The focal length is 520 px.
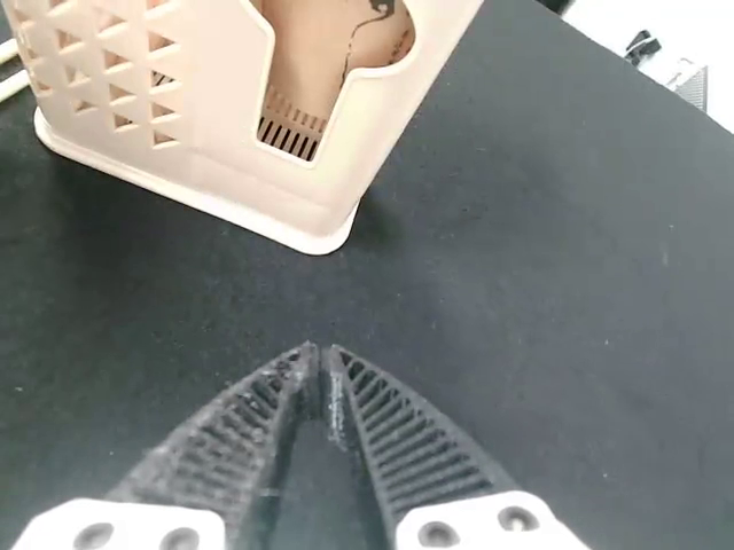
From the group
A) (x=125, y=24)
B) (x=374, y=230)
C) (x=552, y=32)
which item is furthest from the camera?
(x=552, y=32)

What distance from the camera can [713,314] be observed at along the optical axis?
0.288 meters

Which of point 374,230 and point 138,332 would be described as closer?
point 138,332

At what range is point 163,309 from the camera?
0.652 ft

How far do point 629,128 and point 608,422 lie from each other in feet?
0.637

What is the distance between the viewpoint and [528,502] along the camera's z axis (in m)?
0.080

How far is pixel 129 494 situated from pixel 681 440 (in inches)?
10.07

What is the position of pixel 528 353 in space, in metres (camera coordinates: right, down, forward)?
(0.077, 0.040, 0.241)

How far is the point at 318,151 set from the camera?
175 millimetres

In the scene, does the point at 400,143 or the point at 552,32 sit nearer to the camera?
the point at 400,143

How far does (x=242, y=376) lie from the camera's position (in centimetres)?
19.8

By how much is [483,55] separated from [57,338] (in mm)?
275

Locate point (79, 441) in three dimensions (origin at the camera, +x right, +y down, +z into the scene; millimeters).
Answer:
(-93, 58, 173)

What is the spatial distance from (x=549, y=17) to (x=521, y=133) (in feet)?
0.378

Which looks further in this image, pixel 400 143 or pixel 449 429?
pixel 400 143

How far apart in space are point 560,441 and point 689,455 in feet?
0.235

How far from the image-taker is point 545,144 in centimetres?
30.4

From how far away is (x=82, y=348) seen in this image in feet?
0.606

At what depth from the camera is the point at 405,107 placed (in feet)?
0.514

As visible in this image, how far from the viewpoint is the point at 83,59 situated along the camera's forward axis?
0.165 meters

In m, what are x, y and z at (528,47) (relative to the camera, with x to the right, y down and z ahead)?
(0.108, -0.142, 0.337)

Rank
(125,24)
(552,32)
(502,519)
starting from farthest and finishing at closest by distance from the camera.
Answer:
(552,32) > (125,24) > (502,519)

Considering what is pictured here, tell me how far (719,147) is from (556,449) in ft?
0.864
